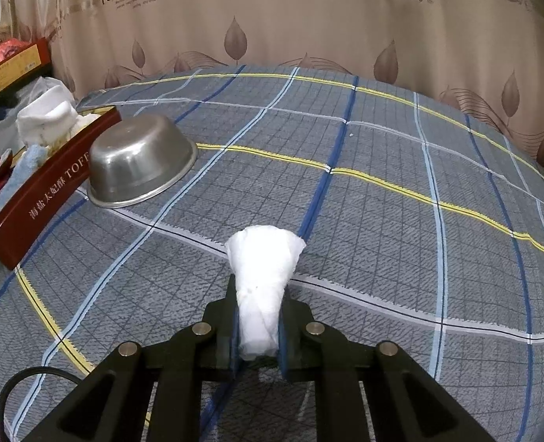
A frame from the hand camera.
Query: which is deeper the point at (196, 56) or the upturned steel bowl at (140, 165)
Result: the point at (196, 56)
Query: From where this photo was taken, how far away is the red toffee tin at (49, 197)? Spell it out.
Result: one hundred sixty-five millimetres
Query: The grey plaid cover at (376, 197) or the point at (392, 332), farther from camera?
Result: the grey plaid cover at (376, 197)
Query: Report the depth value at the point at (365, 225). Spell it out.
Result: one hundred sixty-one millimetres
